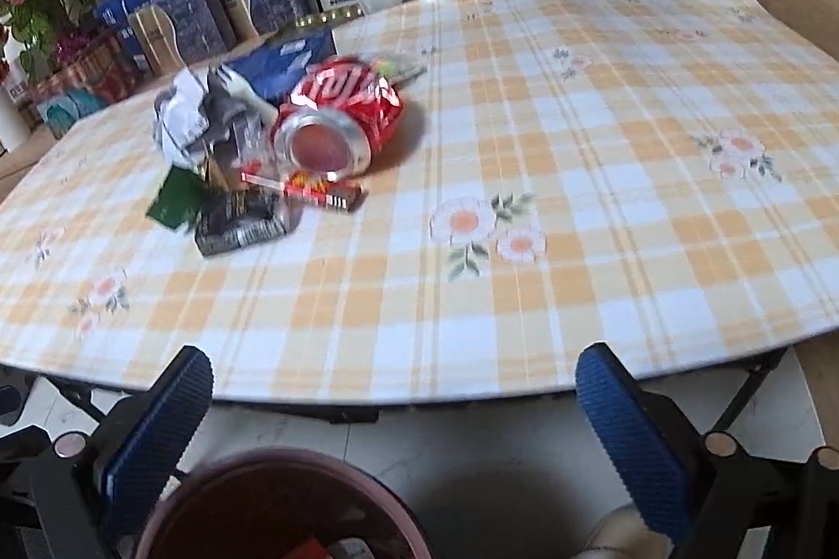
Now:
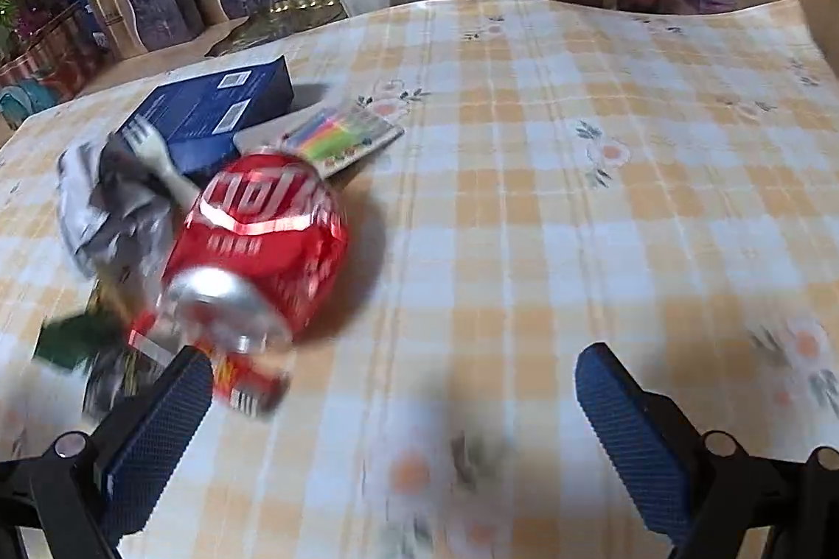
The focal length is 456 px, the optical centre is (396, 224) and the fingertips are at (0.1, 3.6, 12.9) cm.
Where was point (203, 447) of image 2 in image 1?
[300, 241]
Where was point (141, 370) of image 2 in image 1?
[249, 198]
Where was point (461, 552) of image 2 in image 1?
[511, 258]
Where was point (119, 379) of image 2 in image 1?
[229, 208]
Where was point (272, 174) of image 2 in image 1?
[346, 68]
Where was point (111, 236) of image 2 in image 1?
[209, 140]
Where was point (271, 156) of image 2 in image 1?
[344, 60]
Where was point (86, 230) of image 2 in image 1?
[189, 136]
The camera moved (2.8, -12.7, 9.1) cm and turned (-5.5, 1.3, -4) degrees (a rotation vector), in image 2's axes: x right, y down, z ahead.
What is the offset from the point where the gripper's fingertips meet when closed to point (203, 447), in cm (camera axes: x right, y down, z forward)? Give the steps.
Same point in image 1: (300, 241)
Lens distortion: too large to triangulate
Depth ≈ 18.6 cm
Right of the camera ≈ -9.3 cm
Down from the camera ≈ 10.7 cm
Offset = (right, down, depth) − fingertips = (-9.3, 10.7, 18.6) − (0.1, 3.6, 12.9) = (-9.4, 7.1, 5.7) cm
Between the fingers? no
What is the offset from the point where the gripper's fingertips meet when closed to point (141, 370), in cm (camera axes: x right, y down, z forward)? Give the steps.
Same point in image 1: (249, 198)
Lens distortion: too large to triangulate
Depth ≈ 19.8 cm
Right of the camera ≈ -13.0 cm
Down from the camera ≈ 7.5 cm
Offset = (right, down, depth) − fingertips = (-13.0, 7.5, 19.8) − (0.1, 3.6, 12.9) = (-13.1, 3.9, 6.9) cm
Between the fingers? no
